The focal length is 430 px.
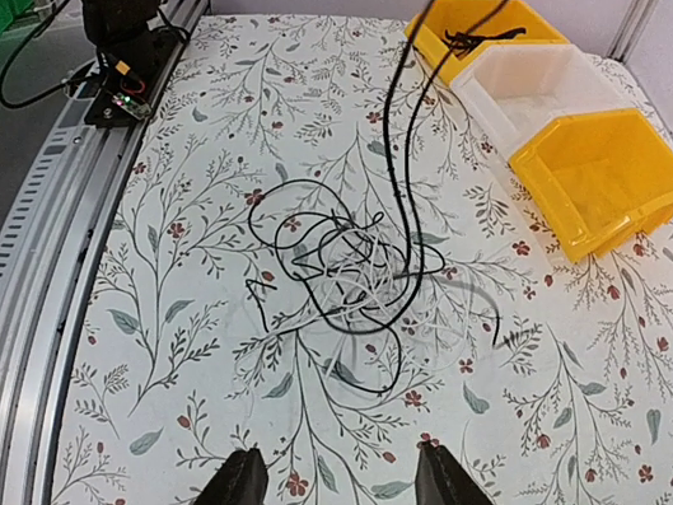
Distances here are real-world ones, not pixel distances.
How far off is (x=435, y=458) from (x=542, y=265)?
33.0cm

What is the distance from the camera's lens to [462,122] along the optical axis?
1.506 feet

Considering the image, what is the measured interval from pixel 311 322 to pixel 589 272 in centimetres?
26.5

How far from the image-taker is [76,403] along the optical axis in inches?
10.97

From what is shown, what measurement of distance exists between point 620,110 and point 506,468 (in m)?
0.373

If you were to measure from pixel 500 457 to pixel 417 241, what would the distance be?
0.631ft

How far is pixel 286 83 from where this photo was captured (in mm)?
478

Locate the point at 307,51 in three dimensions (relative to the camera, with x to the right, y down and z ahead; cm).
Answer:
(-3.7, -25.8, 51.6)

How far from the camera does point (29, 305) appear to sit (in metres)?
0.315

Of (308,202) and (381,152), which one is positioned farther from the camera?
(381,152)

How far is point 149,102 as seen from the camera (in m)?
0.454

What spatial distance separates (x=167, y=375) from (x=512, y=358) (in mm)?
267

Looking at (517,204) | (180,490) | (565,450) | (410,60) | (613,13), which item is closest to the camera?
(180,490)

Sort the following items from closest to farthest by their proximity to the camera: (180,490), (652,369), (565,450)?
(180,490) → (565,450) → (652,369)

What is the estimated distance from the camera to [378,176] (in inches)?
16.08

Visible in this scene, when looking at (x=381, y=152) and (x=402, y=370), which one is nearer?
(x=402, y=370)

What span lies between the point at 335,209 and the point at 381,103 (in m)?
0.160

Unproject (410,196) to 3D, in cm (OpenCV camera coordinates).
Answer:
(6.9, -5.2, 39.7)

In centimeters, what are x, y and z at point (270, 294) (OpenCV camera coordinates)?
(-5.2, 3.3, 33.9)

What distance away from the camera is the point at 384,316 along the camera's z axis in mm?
334

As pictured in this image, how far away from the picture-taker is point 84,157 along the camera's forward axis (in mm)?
406

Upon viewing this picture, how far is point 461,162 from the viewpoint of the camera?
425mm

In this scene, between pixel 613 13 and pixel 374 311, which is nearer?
pixel 374 311
